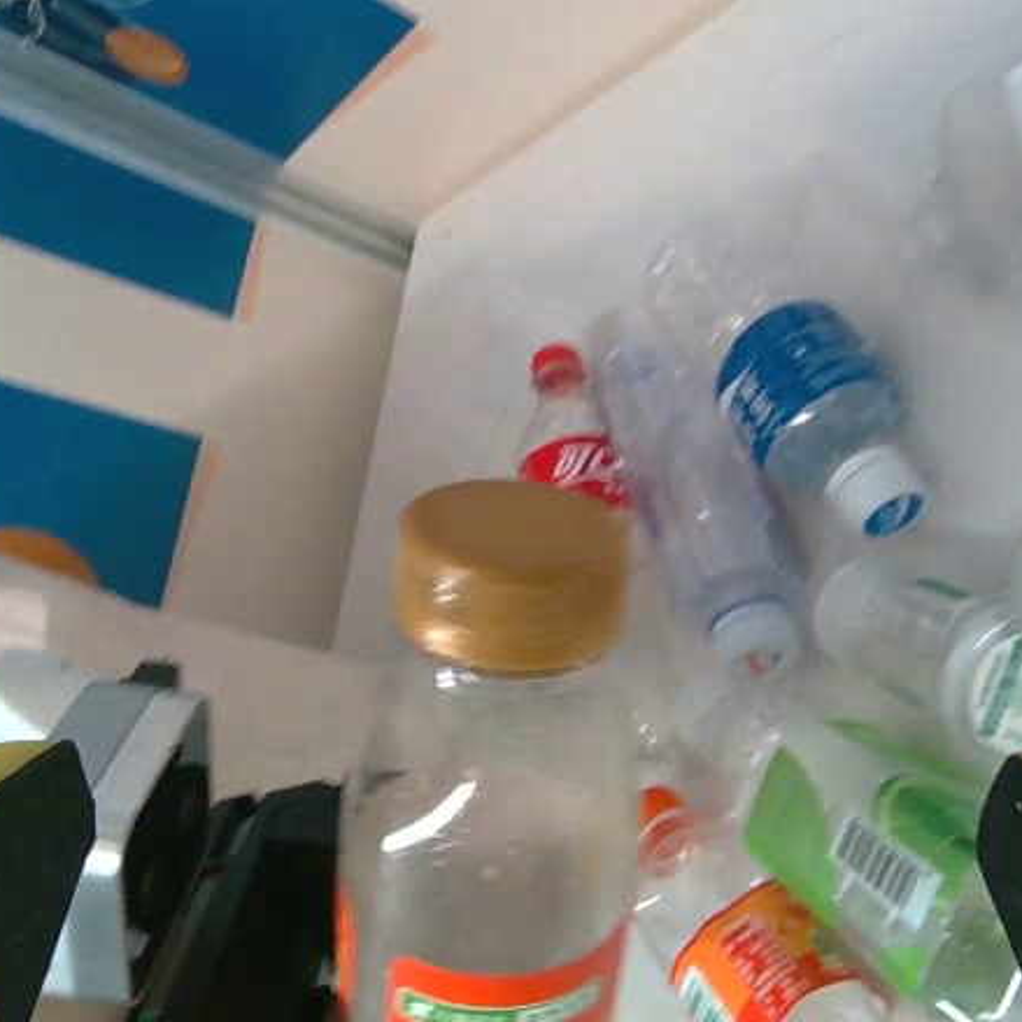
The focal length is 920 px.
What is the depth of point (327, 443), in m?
0.831
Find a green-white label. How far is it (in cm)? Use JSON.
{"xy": [860, 818], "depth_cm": 27.2}
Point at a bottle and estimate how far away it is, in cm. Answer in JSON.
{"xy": [492, 818], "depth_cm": 15.2}
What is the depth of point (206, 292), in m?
0.785
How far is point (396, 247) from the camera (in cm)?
88.2
